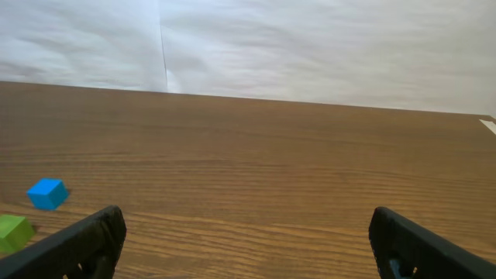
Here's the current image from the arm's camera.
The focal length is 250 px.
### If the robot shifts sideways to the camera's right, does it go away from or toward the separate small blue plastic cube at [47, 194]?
Away from

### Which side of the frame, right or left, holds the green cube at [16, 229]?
Left

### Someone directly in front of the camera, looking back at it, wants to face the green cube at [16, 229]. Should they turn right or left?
Right

